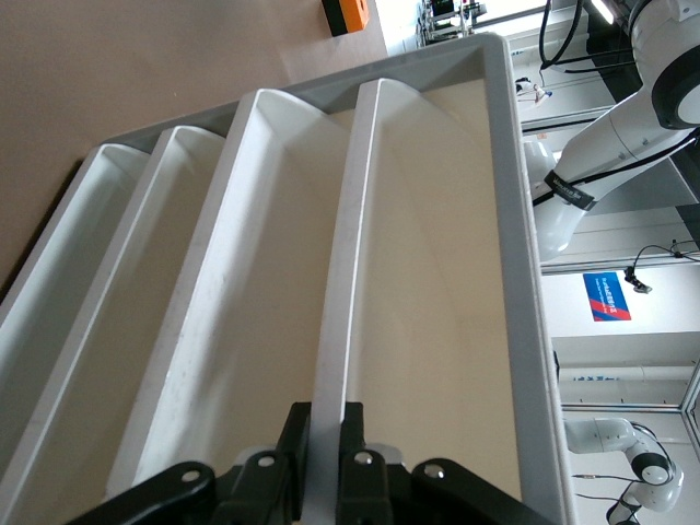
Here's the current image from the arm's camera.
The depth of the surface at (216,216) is 19.4cm.
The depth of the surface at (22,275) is 24.4cm.
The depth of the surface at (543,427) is 12.5cm.
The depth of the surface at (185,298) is 17.5cm.
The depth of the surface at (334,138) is 24.5cm.
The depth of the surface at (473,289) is 26.3cm.
